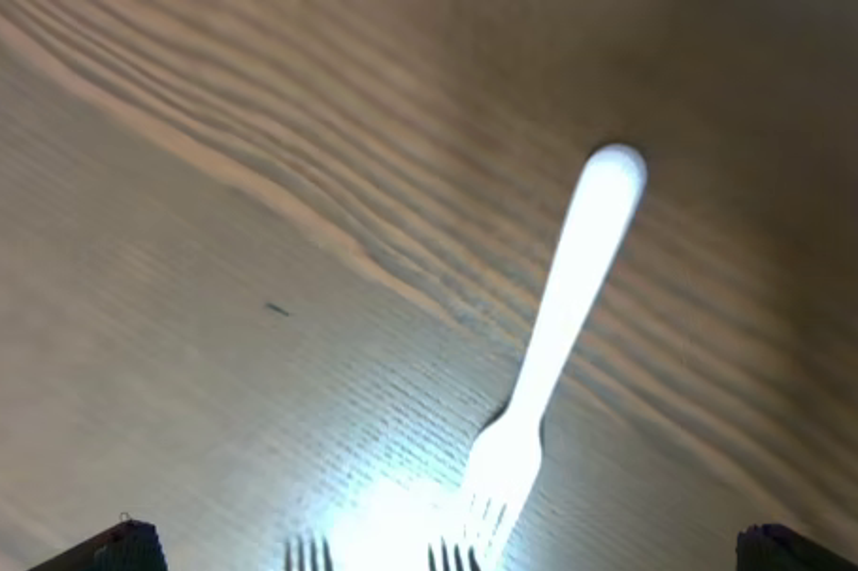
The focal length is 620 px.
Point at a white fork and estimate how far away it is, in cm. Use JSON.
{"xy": [504, 455], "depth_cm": 23.8}
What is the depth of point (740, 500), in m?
0.233
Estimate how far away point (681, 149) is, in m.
0.222
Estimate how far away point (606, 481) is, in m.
0.238
